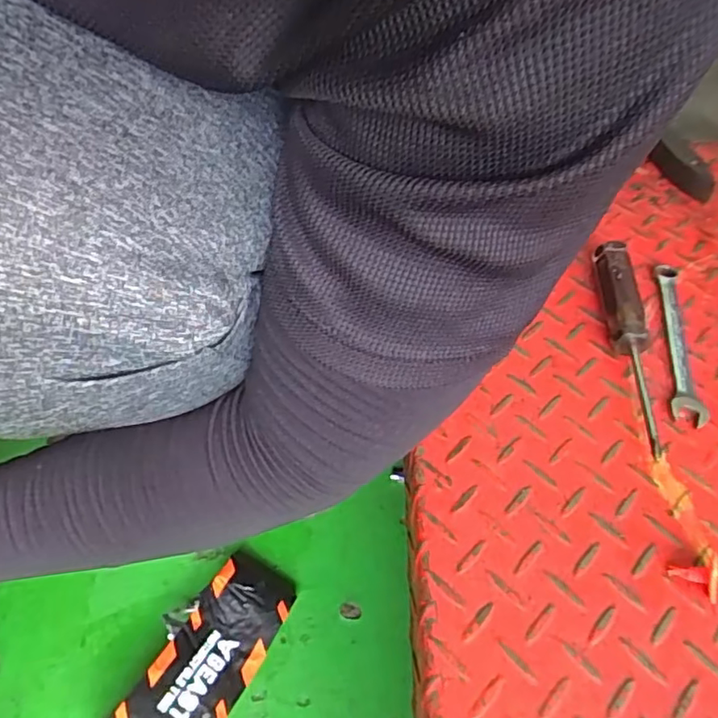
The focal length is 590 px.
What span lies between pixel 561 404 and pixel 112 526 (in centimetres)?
28.9

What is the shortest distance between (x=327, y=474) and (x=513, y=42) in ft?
0.582

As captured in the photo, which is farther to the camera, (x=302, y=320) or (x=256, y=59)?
(x=302, y=320)

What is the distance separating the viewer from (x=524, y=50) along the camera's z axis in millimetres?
140

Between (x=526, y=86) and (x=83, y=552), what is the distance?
11.30 inches

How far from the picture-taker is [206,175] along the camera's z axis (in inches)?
7.65

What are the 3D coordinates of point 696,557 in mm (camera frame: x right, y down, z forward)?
(194, 114, 337)

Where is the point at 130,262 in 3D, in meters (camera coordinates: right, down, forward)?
(-0.070, -0.029, 0.180)

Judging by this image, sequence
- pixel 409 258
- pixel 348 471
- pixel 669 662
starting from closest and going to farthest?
pixel 409 258 → pixel 348 471 → pixel 669 662

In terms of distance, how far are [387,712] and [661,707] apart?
0.191 metres

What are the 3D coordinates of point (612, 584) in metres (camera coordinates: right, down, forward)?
(0.140, 0.124, 0.324)

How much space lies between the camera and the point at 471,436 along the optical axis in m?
0.381

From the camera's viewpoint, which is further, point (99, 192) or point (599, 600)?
point (599, 600)

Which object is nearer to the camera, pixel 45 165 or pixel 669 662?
pixel 45 165

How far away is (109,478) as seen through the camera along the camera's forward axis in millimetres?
283

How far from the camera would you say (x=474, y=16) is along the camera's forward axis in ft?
0.449

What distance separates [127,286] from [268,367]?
7.5 cm

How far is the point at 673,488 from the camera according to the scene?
366mm

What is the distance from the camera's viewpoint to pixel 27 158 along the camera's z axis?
6.21 inches

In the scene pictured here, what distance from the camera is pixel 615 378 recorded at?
427mm

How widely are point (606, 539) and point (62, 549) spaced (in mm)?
296

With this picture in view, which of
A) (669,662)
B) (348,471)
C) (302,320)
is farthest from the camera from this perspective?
(669,662)

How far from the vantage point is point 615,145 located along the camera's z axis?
5.98 inches
